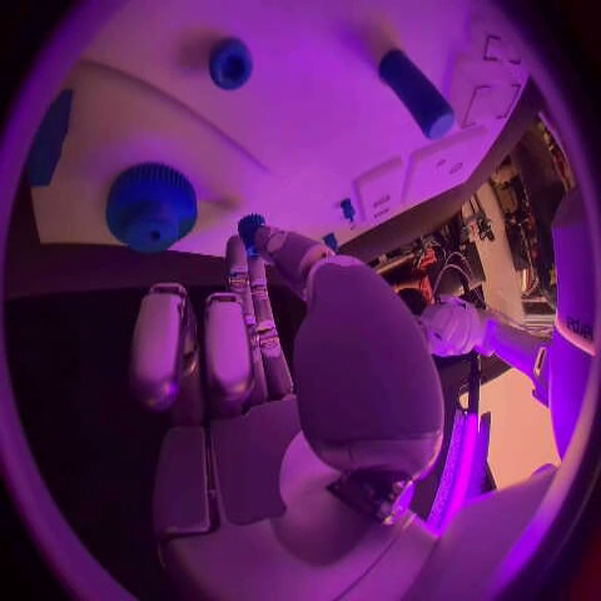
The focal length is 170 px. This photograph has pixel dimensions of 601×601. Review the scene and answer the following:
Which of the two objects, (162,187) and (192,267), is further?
(192,267)

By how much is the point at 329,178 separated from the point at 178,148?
0.382 ft

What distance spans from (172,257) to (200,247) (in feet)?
0.121

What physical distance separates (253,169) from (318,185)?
0.064 metres

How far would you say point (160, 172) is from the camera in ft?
0.217

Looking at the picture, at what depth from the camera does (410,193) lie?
190 mm

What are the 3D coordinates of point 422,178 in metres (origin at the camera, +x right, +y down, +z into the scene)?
(0.159, -0.124, 0.157)

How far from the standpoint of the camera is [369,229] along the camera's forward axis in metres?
0.301

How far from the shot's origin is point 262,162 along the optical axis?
0.092 meters

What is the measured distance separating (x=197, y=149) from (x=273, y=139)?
0.138 ft

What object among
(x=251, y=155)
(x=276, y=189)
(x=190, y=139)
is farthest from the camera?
(x=276, y=189)

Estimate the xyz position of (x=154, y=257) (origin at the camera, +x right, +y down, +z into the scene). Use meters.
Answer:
(-0.151, -0.037, 0.142)

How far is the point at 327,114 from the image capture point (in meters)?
0.071

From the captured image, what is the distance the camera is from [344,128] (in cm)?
8.2

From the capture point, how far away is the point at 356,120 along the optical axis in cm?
7.7

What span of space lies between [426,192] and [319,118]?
23.2 centimetres

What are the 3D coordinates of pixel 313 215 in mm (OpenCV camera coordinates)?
(21, -79, 188)

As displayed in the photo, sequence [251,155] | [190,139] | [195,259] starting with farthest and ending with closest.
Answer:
[195,259], [251,155], [190,139]

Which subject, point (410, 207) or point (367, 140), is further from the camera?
point (410, 207)

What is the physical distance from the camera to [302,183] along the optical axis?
0.420ft

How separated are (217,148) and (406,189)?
8.74 inches

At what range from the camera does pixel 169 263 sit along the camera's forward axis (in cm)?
16.4

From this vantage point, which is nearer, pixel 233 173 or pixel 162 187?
pixel 162 187
